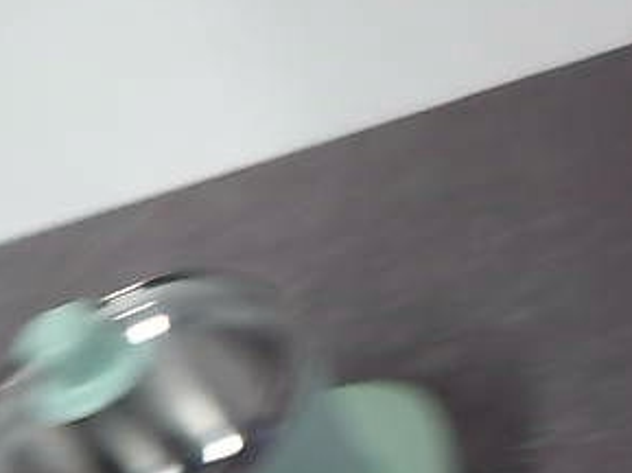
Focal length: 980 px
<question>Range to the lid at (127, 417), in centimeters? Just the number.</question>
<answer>37.2</answer>
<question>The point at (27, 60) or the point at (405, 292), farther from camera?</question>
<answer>point at (27, 60)</answer>
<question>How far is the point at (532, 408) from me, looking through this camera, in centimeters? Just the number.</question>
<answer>49.4</answer>
